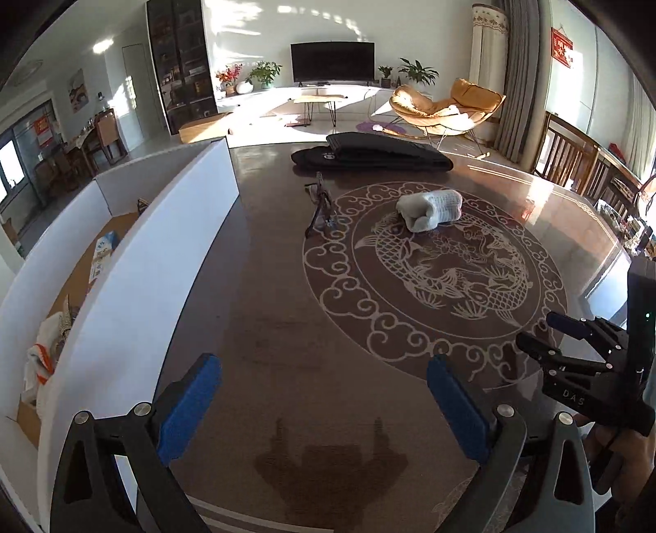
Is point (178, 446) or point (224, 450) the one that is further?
point (224, 450)

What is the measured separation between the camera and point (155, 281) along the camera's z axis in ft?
0.595

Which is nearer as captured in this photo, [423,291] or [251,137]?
[423,291]

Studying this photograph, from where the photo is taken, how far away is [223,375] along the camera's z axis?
18.1 centimetres

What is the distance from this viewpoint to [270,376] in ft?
0.594

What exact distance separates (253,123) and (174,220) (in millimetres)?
2832

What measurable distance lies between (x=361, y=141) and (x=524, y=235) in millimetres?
313

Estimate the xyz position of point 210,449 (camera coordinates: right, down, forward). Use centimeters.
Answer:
(-8.0, 12.0, 14.3)

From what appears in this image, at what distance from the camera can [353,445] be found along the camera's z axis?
0.146 metres

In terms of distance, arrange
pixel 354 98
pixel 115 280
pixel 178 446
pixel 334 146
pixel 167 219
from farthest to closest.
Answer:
pixel 354 98, pixel 334 146, pixel 167 219, pixel 115 280, pixel 178 446

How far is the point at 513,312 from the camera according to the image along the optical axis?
0.203 m

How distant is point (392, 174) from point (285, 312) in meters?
0.303

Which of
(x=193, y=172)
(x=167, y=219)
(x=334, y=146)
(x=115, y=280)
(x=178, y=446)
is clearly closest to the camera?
(x=178, y=446)

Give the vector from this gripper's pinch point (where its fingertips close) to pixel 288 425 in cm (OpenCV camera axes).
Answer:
(-2.3, 6.4, 2.6)

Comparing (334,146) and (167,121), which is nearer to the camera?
(334,146)

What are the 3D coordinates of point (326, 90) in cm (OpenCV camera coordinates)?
(5.3, -202.6, 206.5)

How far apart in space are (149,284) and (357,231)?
0.731 feet

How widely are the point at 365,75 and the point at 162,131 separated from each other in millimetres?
3263

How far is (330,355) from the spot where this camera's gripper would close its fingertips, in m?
0.064

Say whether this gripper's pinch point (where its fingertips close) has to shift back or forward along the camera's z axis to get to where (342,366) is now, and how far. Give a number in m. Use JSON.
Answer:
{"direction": "forward", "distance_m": 0.054}

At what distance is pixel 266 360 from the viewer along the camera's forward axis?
0.190 metres

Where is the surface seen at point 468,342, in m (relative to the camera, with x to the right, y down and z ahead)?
(0.127, 0.050, 0.188)

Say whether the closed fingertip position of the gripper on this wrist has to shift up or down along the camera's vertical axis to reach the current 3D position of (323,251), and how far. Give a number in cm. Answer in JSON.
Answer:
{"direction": "up", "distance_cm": 7.0}

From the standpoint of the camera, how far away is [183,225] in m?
0.221

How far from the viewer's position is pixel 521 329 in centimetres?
18.9

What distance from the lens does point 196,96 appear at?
7.184ft

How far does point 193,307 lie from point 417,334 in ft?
0.682
